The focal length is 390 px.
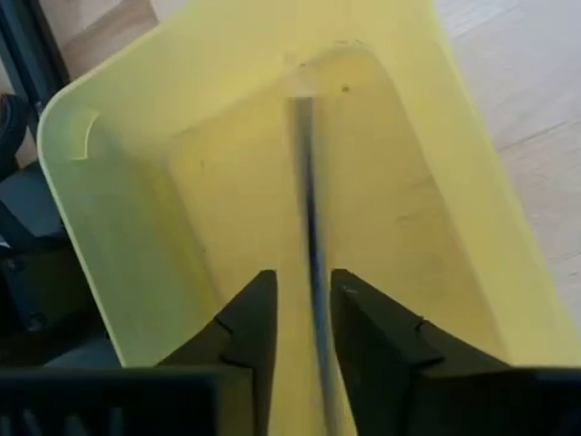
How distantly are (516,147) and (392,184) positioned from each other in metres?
0.048

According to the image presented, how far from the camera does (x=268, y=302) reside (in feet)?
0.276

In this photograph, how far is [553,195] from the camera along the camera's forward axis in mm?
159

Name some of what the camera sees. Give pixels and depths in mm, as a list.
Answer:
- translucent yellow bin [234, 158]: 185 mm
- thin dark stick [309, 230]: 181 mm

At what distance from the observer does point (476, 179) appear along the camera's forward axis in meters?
0.164

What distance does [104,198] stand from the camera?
0.151m

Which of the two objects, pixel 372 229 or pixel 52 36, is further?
pixel 52 36

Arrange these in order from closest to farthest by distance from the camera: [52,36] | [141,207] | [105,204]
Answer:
[105,204] < [141,207] < [52,36]

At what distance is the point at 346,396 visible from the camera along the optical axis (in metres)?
0.077

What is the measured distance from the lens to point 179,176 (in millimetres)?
192

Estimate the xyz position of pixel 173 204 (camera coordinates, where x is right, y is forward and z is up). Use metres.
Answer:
(-0.058, 0.191, 0.007)

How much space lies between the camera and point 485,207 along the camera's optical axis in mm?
164

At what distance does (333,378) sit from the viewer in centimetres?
8.4

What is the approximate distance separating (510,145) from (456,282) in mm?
59

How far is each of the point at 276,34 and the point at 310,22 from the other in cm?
1.6

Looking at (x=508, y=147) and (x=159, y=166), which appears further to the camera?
(x=159, y=166)

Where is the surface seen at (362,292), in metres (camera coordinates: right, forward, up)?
(0.016, 0.089, -0.017)

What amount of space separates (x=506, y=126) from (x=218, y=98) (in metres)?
0.122
